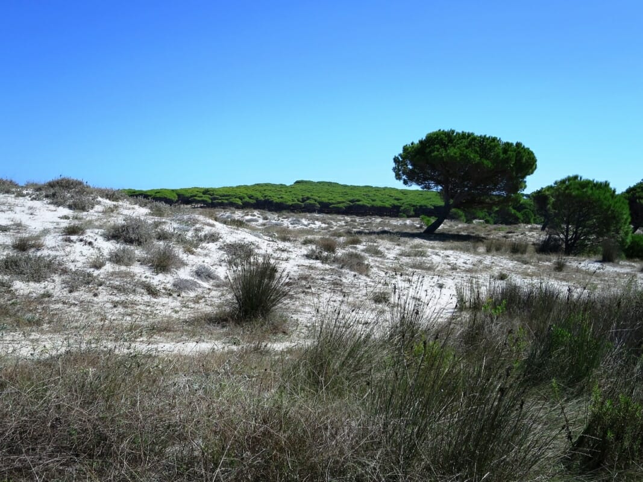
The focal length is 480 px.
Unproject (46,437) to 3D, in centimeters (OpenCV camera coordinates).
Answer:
(-151, 108, 263)

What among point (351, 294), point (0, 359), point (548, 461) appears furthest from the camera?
point (351, 294)

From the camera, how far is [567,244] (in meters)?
20.4

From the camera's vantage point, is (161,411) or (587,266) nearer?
(161,411)

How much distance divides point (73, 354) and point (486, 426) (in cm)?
300

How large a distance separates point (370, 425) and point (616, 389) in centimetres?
219

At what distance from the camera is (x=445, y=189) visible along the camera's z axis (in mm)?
28969

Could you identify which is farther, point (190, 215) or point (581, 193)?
point (581, 193)

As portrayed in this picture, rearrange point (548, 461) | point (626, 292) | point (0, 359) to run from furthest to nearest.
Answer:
point (626, 292) → point (0, 359) → point (548, 461)

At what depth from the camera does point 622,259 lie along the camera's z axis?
18406 mm

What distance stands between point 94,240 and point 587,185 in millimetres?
19606

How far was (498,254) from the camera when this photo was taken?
1775cm

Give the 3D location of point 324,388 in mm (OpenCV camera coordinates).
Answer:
(21, 1006, 3268)

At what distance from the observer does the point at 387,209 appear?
48.8 metres

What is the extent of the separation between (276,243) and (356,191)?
5837cm

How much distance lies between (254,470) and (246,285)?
464 centimetres

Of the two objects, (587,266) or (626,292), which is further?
(587,266)

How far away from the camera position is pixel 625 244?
1944 centimetres

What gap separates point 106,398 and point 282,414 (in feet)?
3.72

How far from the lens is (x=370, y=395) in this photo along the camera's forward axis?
10.3 ft

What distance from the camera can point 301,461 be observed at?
8.25 feet

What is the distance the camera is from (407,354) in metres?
3.68

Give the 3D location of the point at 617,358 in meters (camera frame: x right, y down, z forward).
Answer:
(2.88, 1.14, 4.65)
